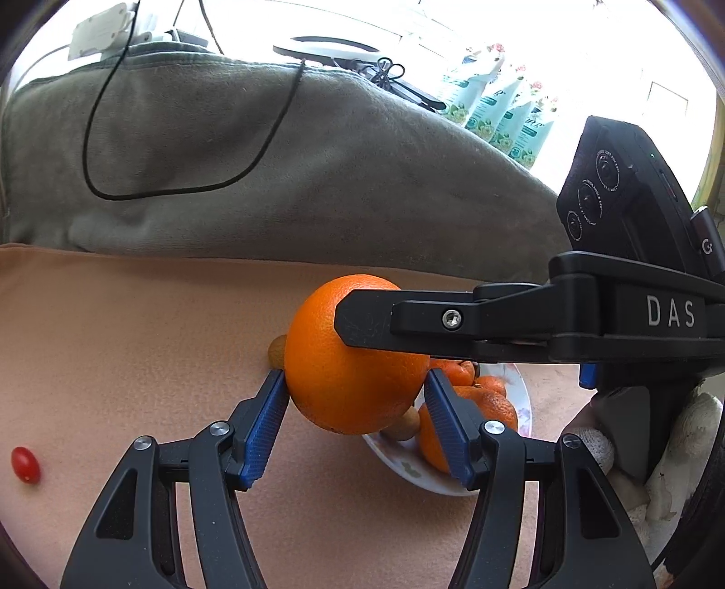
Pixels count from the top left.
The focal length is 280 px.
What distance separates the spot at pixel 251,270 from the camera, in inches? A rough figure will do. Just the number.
10

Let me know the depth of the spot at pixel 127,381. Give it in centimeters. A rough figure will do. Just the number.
14

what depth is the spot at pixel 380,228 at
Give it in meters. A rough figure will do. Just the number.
0.25

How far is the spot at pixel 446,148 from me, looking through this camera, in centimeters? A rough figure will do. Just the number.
22

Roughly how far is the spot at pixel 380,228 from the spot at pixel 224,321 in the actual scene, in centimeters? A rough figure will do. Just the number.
16

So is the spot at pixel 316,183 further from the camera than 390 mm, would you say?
no

